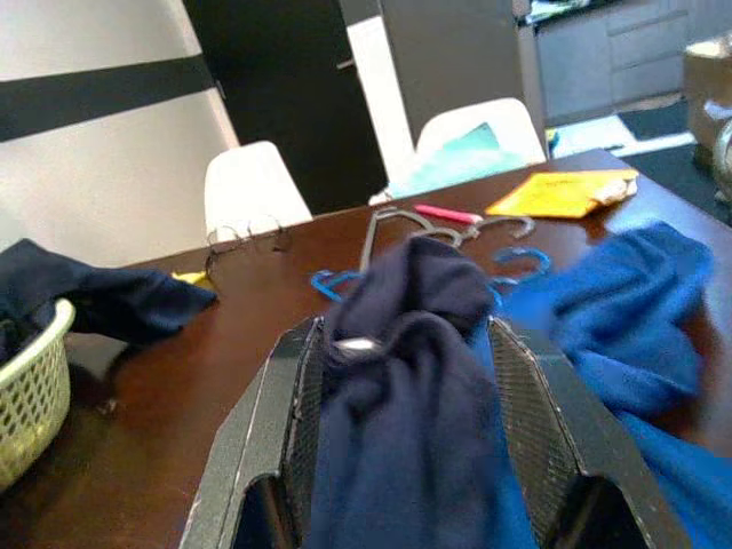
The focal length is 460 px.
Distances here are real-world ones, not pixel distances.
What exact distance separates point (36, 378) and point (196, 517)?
403 mm

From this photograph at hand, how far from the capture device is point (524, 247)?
0.483 m

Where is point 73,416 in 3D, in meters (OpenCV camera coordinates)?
(-0.277, 0.138, 0.451)

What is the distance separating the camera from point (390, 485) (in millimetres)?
206

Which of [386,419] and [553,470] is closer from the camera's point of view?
[553,470]

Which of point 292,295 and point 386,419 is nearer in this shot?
point 386,419

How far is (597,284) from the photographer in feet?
0.963

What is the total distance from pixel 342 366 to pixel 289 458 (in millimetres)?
216

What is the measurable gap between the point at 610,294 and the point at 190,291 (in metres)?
0.480

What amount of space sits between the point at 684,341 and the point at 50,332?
0.459 m

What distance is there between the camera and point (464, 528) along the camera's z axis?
0.627 ft

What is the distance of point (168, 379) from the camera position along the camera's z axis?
46.4cm

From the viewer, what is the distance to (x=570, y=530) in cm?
7.3

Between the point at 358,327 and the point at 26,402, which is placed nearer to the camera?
the point at 358,327

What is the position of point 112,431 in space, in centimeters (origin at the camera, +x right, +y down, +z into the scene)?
(-21.8, 13.9, 40.9)

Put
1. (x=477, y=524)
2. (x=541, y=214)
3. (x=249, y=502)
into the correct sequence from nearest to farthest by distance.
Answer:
1. (x=249, y=502)
2. (x=477, y=524)
3. (x=541, y=214)

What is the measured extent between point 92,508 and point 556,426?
36.6 cm

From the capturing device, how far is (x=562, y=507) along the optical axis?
71mm

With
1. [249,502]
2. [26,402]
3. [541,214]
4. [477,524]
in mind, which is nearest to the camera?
[249,502]

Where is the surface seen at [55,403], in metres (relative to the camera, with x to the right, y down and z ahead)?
(-0.267, 0.114, 0.409)

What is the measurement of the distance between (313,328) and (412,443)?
13.8 cm

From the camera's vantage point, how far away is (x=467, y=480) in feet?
0.676

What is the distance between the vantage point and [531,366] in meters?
0.087
